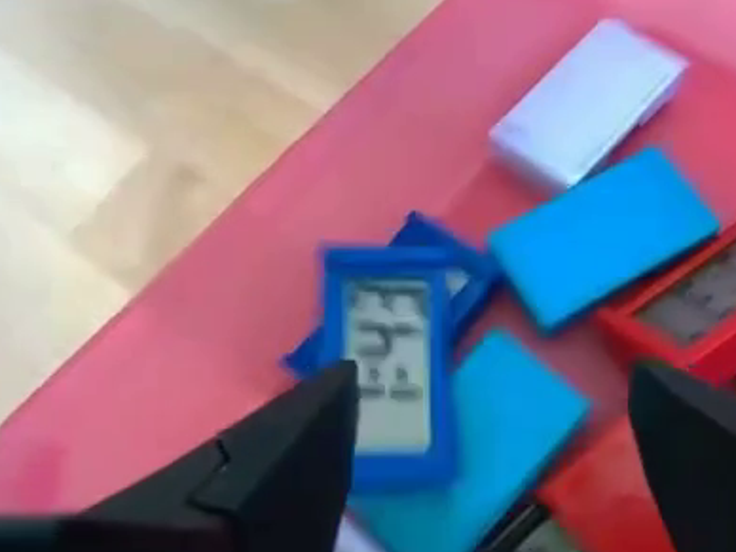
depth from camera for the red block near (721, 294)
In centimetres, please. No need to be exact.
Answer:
16 centimeters
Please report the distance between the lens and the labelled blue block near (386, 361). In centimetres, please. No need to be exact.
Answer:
16 centimeters
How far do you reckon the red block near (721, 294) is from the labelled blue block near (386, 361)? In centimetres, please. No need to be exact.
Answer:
9 centimeters
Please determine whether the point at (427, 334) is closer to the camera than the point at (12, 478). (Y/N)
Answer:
N
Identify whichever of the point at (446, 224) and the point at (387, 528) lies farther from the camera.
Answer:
The point at (446, 224)
